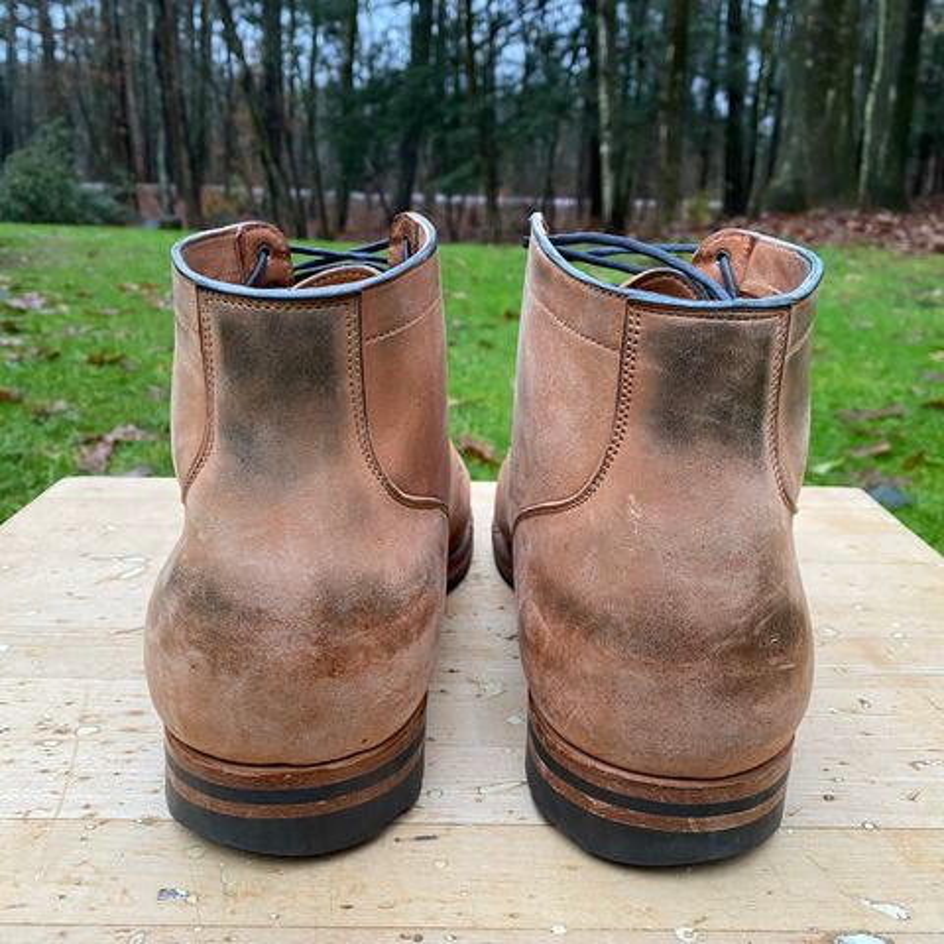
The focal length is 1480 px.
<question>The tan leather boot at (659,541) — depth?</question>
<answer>40.3 cm</answer>
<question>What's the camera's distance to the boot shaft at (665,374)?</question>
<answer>39.7 cm</answer>
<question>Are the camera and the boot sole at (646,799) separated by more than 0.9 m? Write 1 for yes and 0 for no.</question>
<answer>0</answer>
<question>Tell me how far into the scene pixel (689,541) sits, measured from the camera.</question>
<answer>40.1 cm</answer>
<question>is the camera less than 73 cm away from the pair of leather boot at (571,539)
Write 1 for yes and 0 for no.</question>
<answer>1</answer>
